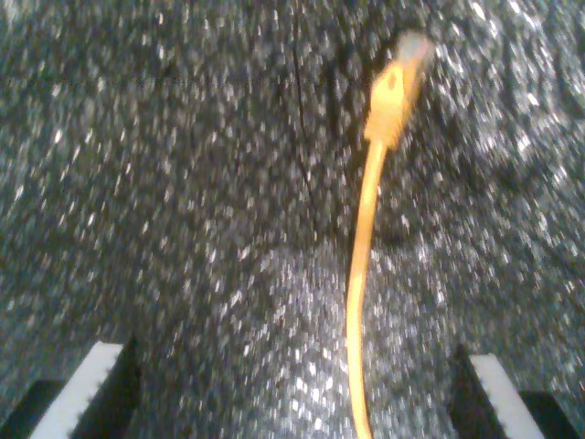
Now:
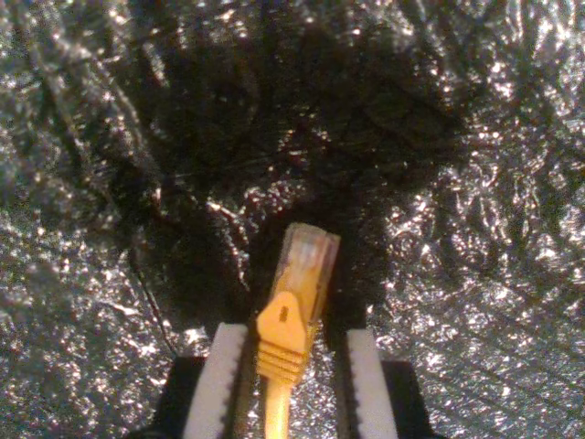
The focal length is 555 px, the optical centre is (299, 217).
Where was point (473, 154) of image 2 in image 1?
out of view
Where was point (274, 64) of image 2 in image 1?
out of view
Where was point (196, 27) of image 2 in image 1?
out of view
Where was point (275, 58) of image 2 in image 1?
out of view
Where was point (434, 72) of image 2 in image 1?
out of view
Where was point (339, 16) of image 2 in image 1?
out of view
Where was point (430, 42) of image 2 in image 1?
out of view
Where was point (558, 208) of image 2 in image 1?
out of view
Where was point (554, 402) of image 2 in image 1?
out of view
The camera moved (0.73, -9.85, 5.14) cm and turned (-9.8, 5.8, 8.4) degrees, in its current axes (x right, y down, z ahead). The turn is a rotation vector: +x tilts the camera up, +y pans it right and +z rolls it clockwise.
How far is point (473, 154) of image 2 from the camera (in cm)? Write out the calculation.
Same point in image 1: out of view, so can't triangulate
Depth ≈ 12.3 cm
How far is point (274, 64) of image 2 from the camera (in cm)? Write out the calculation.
Same point in image 1: out of view, so can't triangulate
Depth ≈ 10.9 cm
